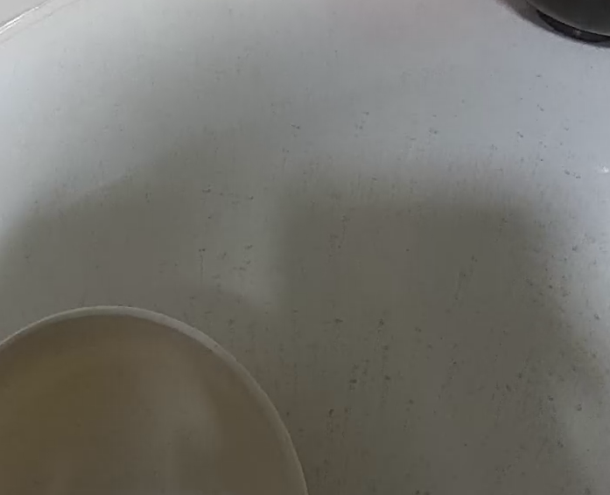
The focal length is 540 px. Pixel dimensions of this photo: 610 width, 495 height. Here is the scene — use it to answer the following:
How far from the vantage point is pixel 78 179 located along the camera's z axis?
249 millimetres

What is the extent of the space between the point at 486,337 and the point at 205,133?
15.4 cm

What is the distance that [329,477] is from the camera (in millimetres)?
158

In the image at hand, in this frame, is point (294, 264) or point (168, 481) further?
point (294, 264)

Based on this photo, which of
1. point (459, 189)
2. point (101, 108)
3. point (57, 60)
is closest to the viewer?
point (459, 189)

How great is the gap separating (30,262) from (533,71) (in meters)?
0.26

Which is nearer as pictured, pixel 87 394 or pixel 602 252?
pixel 87 394

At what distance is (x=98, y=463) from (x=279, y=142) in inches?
5.94

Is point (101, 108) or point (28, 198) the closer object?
point (28, 198)

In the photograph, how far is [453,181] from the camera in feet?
0.69

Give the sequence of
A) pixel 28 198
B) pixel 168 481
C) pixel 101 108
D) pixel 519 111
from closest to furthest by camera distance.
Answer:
pixel 168 481 < pixel 519 111 < pixel 28 198 < pixel 101 108

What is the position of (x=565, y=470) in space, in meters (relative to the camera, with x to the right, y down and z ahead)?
(0.085, 0.066, 0.147)

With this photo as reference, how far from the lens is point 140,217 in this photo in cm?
22.7

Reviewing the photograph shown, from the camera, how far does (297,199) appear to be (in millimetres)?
218

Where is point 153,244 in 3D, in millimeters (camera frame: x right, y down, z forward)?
(-62, -3, 218)

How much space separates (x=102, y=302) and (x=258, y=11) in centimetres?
19.5

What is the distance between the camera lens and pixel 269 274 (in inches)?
7.90

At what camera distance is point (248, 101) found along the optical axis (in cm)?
25.6

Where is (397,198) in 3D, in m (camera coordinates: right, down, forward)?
(0.036, -0.020, 0.211)

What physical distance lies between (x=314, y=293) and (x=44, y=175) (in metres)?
0.16

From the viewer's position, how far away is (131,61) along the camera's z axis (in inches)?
11.67

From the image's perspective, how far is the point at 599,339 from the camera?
0.17 meters

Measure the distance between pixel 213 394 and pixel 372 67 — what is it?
0.18 meters
